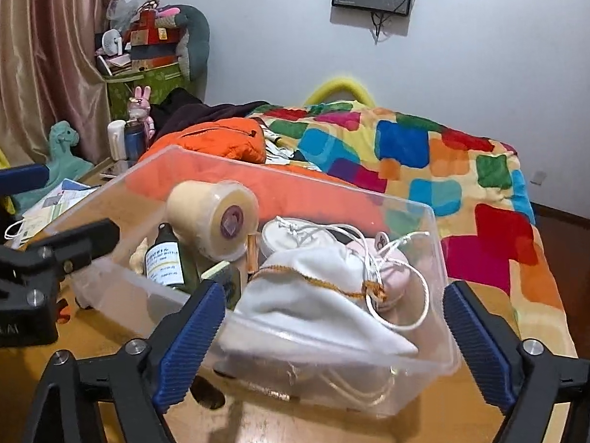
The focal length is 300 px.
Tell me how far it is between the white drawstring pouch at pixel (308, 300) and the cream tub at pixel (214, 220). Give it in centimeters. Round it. approximately 10cm
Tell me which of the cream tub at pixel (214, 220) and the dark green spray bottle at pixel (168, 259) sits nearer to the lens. the dark green spray bottle
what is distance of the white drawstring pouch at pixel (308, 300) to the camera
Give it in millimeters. approximately 161mm
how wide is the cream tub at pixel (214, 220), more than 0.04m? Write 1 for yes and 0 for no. 1
